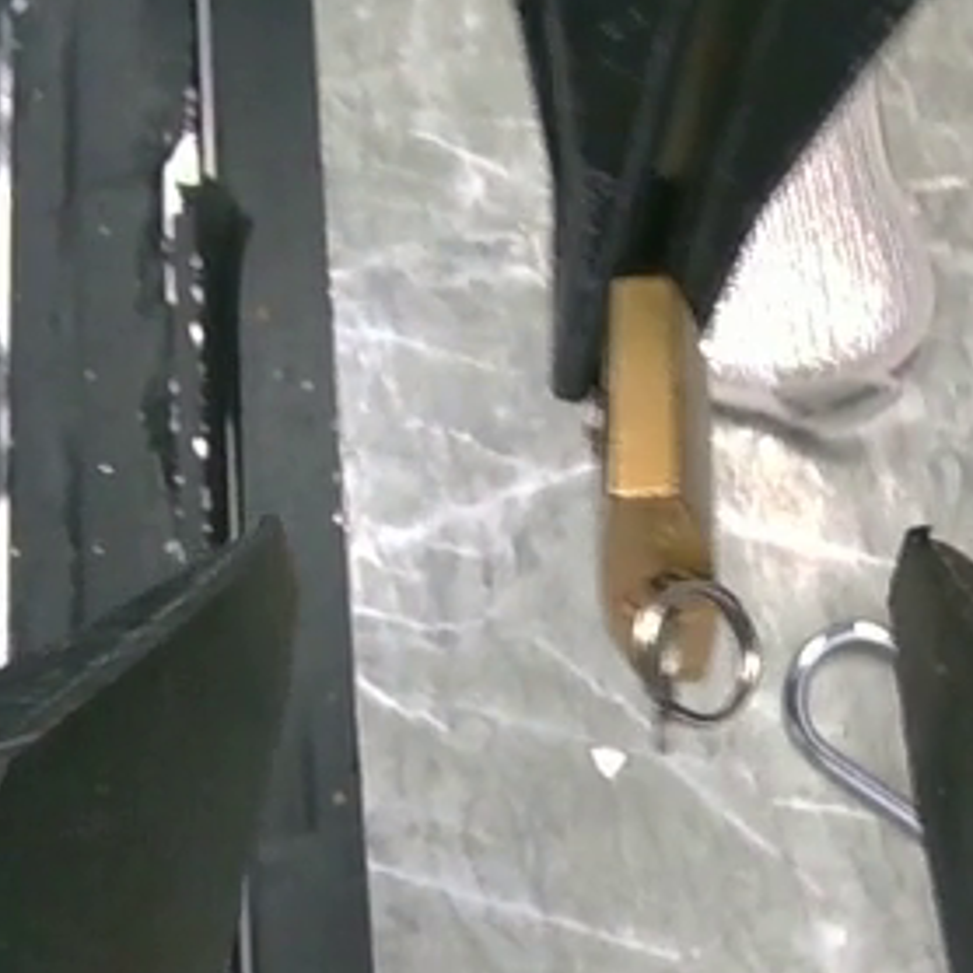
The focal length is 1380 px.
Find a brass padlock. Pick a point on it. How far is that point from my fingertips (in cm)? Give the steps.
Where the fingertips would meet: at (585, 576), depth: about 14.9 cm
Brass padlock: at (659, 544), depth: about 14.2 cm
Forward = object depth - fingertip depth = 14.2 - 14.9 = -0.7 cm
Right of the fingertips: about 0.8 cm
Down from the fingertips: about -0.4 cm
Straight-line distance = sqrt(forward^2 + right^2 + down^2) = sqrt((-0.7)^2 + 0.8^2 + (-0.4)^2) = 1.1 cm
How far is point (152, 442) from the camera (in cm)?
42.9
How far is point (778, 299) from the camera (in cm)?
43.1
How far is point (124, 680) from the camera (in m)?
0.102
